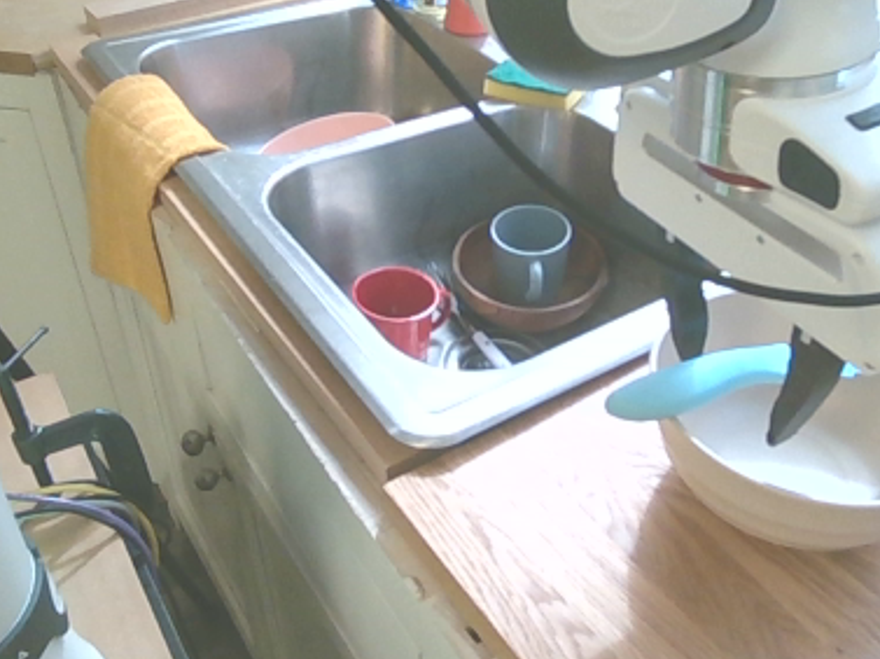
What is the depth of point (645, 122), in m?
0.49
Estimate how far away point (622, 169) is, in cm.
52.8
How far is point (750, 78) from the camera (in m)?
0.37
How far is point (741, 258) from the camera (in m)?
0.45
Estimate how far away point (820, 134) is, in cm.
36.5
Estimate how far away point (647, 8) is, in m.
0.32
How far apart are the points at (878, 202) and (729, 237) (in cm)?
10.7
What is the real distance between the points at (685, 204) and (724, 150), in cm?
8.5
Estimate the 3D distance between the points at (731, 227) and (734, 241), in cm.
0.7
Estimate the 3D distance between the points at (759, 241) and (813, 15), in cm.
11.6
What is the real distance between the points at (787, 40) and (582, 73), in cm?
9.0
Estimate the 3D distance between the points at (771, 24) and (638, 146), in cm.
15.1
